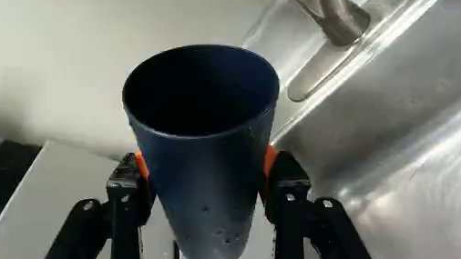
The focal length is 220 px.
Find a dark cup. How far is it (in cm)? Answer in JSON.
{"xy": [200, 101], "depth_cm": 13.7}
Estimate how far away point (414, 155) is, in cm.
34.3
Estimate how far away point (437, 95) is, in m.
0.312
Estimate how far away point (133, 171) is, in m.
0.129
